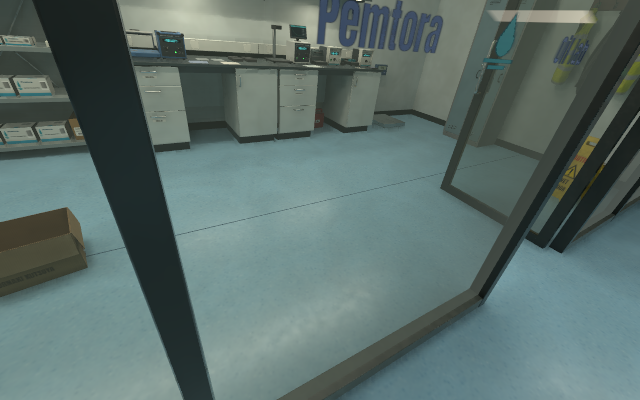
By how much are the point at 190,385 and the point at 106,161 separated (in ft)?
1.613

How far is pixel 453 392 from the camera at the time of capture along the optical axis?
111.1 centimetres

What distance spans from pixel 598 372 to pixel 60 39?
2.012m

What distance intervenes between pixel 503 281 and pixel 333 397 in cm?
127.7

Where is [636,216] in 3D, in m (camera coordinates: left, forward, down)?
(-2.949, 2.537, 0.154)

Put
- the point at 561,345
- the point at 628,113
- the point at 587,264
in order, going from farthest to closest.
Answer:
the point at 587,264 > the point at 628,113 > the point at 561,345

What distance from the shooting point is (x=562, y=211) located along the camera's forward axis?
1.827 metres

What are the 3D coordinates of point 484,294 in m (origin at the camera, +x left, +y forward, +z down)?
(-0.866, 1.433, 0.497)

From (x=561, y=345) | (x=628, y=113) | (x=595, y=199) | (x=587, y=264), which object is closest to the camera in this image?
(x=561, y=345)

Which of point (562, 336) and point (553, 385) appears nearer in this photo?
point (553, 385)

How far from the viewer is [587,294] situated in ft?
5.379

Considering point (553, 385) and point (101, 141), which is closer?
point (101, 141)

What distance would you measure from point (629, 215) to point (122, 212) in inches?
150.92

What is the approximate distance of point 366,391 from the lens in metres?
1.085

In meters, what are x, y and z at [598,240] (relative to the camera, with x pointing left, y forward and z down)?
(-2.192, 2.143, 0.319)

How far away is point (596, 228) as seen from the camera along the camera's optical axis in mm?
2202

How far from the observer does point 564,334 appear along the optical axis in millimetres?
1389

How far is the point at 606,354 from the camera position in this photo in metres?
1.315

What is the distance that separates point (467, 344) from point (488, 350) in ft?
0.306

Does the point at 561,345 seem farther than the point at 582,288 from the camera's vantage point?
No

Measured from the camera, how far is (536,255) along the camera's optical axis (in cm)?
191.4

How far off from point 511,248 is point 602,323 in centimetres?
79.4

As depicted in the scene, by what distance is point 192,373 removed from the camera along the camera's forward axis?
21.01 inches
